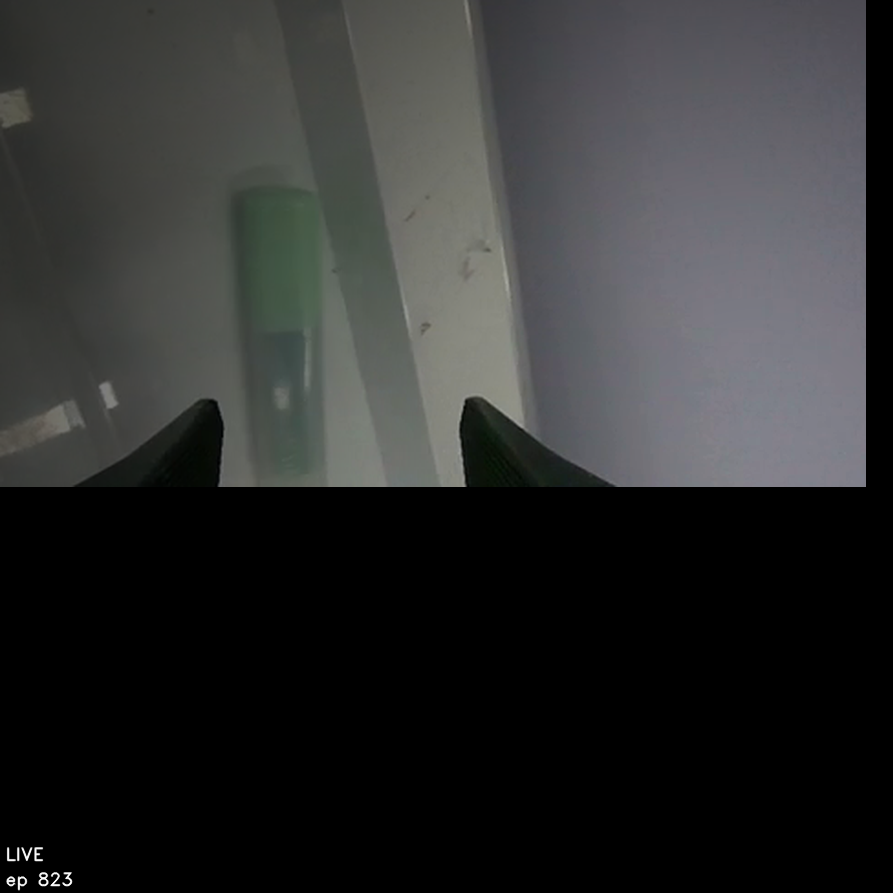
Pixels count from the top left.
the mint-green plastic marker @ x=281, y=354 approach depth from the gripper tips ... 6.4cm
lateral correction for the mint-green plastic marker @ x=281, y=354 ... left
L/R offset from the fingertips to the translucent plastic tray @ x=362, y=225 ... right: 0.6cm
